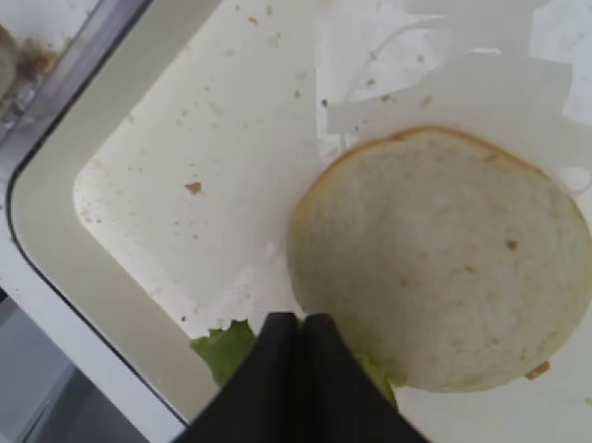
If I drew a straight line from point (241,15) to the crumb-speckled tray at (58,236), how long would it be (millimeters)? 116 mm
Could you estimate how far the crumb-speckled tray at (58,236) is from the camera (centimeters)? 21.8 cm
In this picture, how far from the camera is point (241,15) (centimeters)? 17.5 cm
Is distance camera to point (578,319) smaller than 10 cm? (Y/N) N
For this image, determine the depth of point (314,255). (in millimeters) 184 mm
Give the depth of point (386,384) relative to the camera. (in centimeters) 17.8 cm
